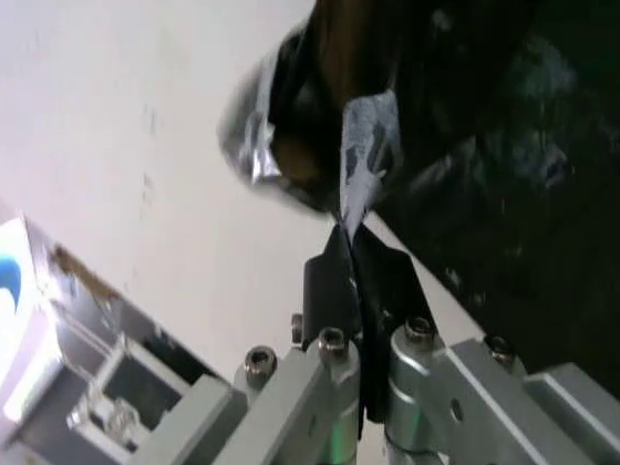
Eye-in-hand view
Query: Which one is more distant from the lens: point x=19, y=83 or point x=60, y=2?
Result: point x=19, y=83
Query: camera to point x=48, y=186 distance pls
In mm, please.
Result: 612
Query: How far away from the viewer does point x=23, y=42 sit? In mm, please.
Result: 445
